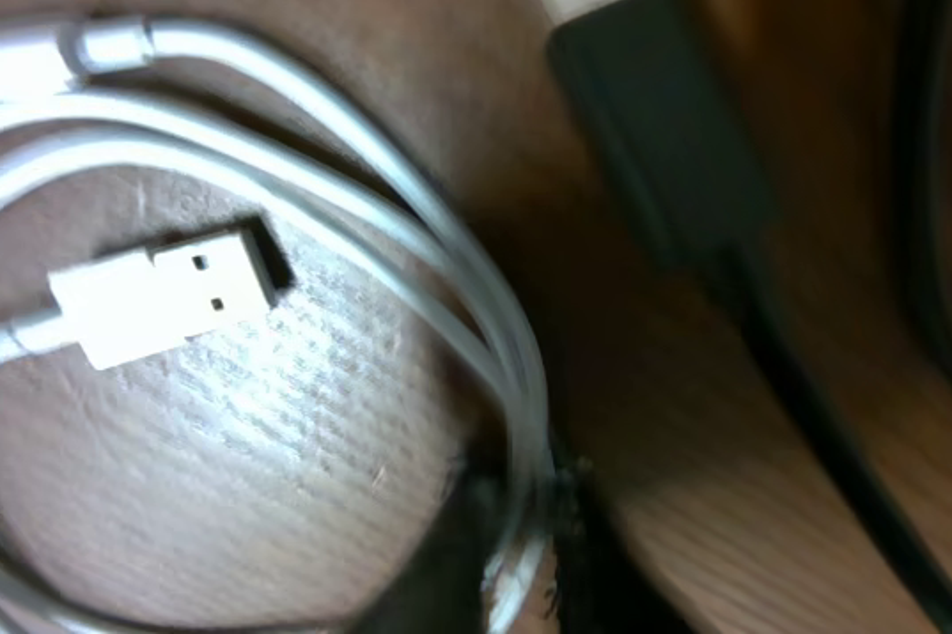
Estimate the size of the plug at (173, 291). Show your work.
True size ≈ 3.1 cm
Endpoints: (67, 324), (264, 264)
Size in pixels = √((264 − 67)² + (324 − 264)²) = 206 px
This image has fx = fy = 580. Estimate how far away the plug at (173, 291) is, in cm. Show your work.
Distance from the camera = focal length × true size ÷ size in pixels = 580 × 3.1 ÷ 206 = 8.7 cm
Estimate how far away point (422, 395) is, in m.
0.090
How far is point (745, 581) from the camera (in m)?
0.106
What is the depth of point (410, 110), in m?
0.073
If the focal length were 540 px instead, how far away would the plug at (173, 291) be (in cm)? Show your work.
Distance from the camera = focal length × true size ÷ size in pixels = 540 × 3.1 ÷ 206 = 8.1 cm
